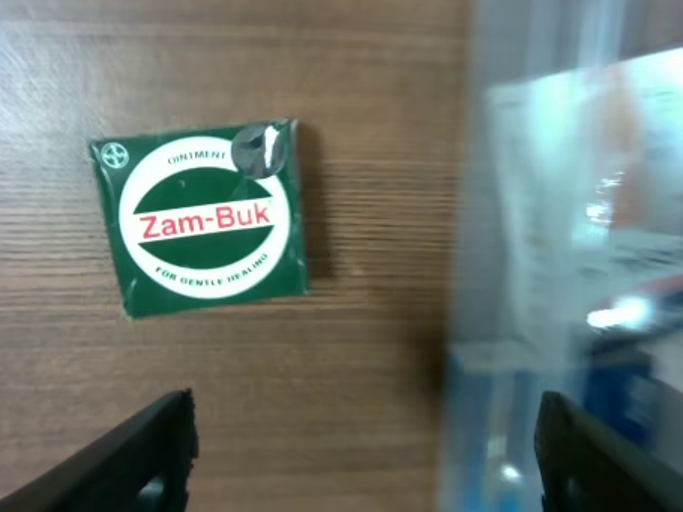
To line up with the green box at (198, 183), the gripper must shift left.
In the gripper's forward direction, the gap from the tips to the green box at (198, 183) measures 3 in.
